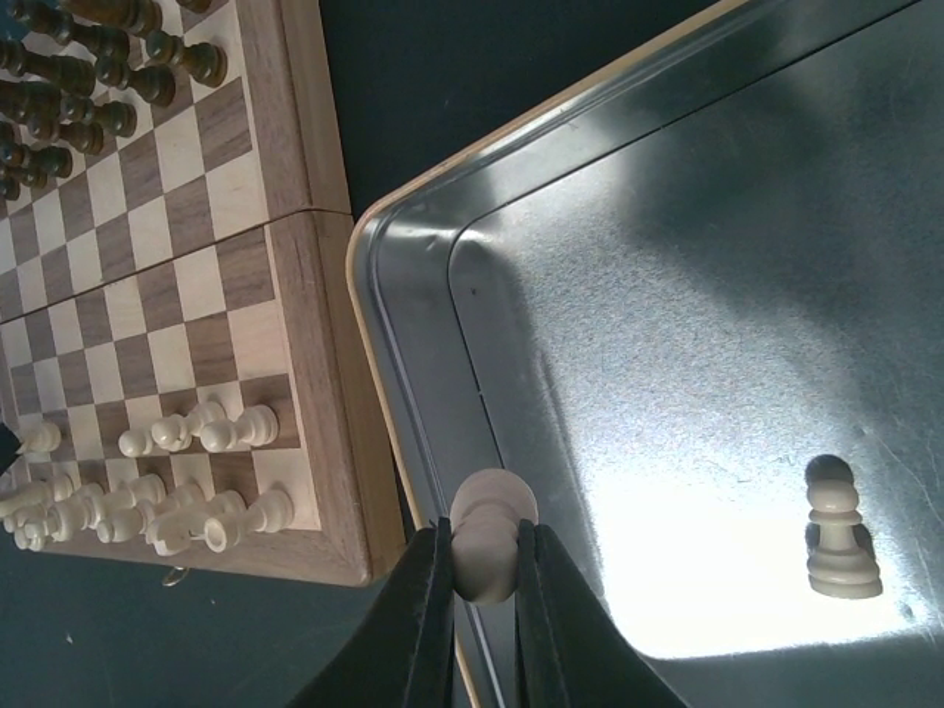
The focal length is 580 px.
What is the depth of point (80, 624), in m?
0.392
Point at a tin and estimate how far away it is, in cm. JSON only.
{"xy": [620, 221], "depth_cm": 17.5}
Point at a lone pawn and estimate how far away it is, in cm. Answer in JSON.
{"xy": [837, 533], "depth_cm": 14.4}
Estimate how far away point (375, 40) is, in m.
0.218
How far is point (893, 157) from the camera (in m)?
0.139
